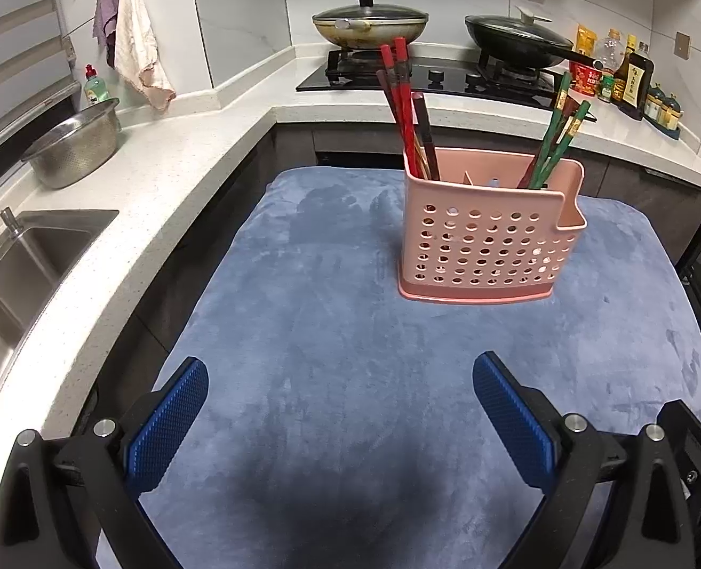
**Question:** Tell me the distance from the camera to the surface at x=525, y=355. (Unit: centimeters) Leave out the unit.
**Answer:** 29.3

**Question:** Report the depth value at the surface at x=417, y=192. (Unit: centimeters) Leave out the unit.
**Answer:** 24.8

**Question:** The surface at x=245, y=387 and the surface at x=311, y=201: how much farther off is the second one? (Unit: centimeters) Leave out the unit.
**Answer:** 17.3

**Question:** How far does the surface at x=588, y=120 lie from the point of view of this shot? (Unit: centimeters) Leave out the unit.
**Answer:** 57.3

**Question:** Is the surface at x=562, y=221 in excess of 20 centimetres from the lens?
**Answer:** yep

